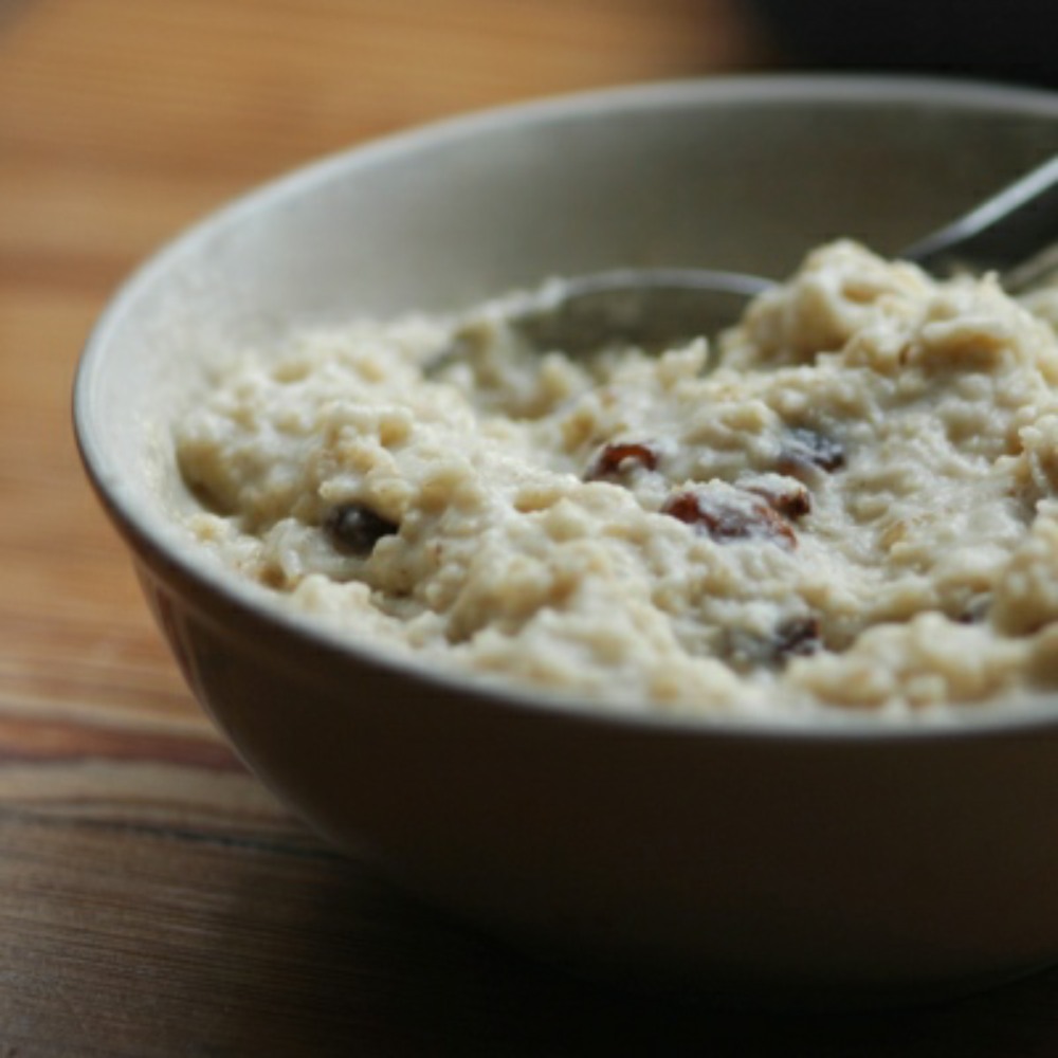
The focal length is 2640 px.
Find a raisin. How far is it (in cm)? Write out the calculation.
Location: (730, 517)
Endpoints: (664, 503), (796, 534)
Size in pixels = sqrt((796 - 664)^2 + (534 - 503)^2) = 136 px
Real size ≈ 1.6 cm
Depth = focal length * real size / size in pixels = 2640 * 1.6 / 136 = 31.1 cm
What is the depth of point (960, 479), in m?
0.322
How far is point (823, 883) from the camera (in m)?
0.274
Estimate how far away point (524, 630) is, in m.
0.292
